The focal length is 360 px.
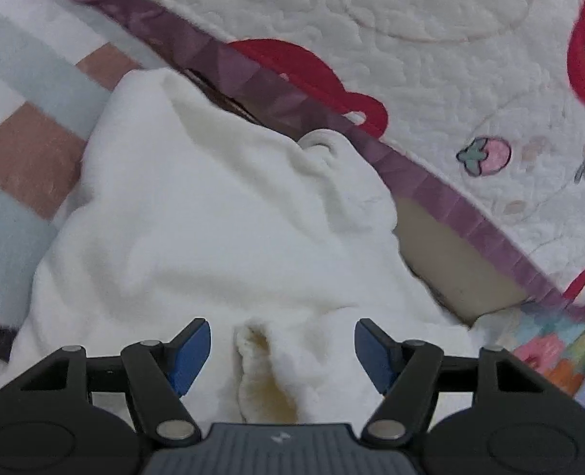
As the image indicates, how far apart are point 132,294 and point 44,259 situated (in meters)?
0.048

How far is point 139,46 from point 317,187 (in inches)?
9.20

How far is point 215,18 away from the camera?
303 millimetres

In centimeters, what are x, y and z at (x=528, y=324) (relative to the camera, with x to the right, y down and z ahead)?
(48.5, 17.4, 59.7)

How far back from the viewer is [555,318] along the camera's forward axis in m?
0.568

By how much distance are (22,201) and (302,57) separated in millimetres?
288

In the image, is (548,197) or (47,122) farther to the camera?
(548,197)

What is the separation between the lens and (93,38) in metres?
0.257

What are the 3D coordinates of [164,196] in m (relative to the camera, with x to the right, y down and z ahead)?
(-0.078, -0.025, 0.207)

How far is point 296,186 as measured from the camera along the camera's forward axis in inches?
12.79

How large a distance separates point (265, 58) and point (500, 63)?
0.258 m

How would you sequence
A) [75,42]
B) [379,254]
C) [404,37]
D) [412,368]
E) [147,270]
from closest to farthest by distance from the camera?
[412,368], [147,270], [75,42], [404,37], [379,254]

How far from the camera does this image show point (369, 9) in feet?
0.966

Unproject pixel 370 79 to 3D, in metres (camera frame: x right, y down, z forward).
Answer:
(0.082, -0.166, 0.343)

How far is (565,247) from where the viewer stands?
46.0 cm

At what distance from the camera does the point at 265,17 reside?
12.03 inches

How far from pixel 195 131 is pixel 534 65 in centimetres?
37.5

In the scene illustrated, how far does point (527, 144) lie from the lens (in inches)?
14.64

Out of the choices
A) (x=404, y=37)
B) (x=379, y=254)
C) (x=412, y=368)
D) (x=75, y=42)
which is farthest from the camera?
(x=379, y=254)

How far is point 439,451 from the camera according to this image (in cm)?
5.1

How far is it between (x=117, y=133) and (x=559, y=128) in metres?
0.485

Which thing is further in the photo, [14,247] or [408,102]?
[408,102]

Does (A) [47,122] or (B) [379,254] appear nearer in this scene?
(A) [47,122]
